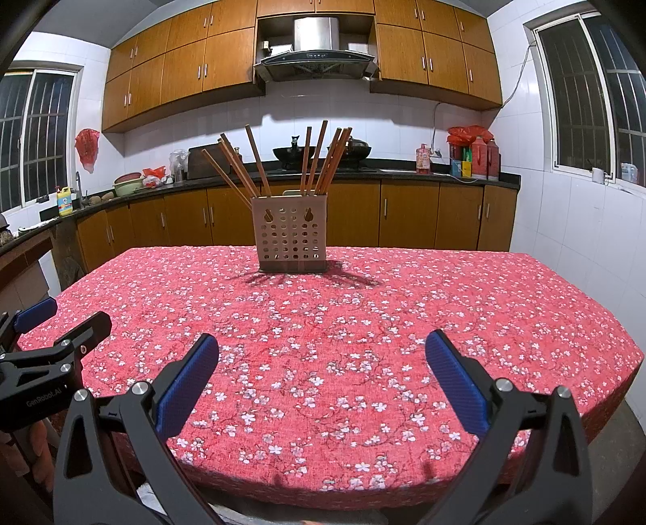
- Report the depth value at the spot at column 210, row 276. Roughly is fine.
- Depth: 45 centimeters.
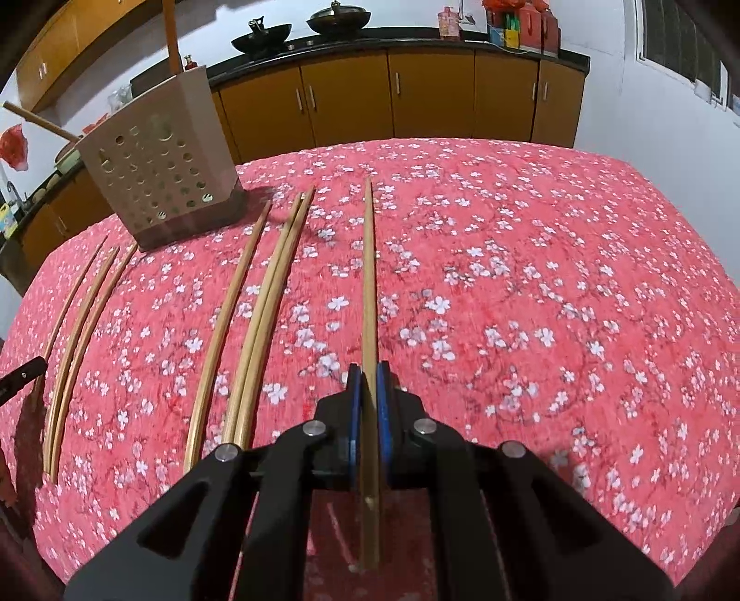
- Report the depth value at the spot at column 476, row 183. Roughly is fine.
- Depth: 24 centimeters.
